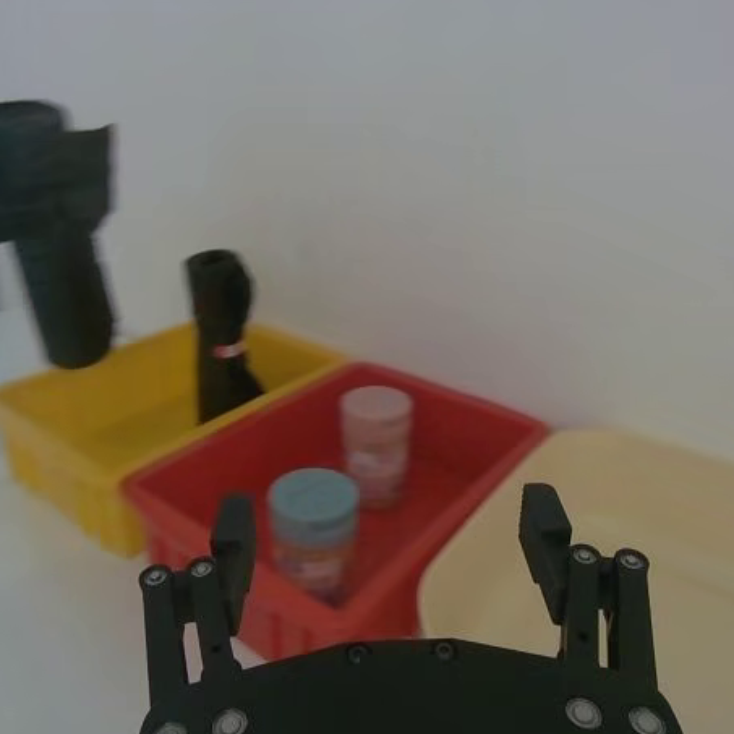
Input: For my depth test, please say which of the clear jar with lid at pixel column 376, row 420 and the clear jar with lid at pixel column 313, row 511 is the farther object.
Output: I'd go with the clear jar with lid at pixel column 376, row 420.
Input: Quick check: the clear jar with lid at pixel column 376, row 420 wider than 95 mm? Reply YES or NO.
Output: NO
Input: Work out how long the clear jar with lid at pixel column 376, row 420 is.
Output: It comes to about 88 mm.
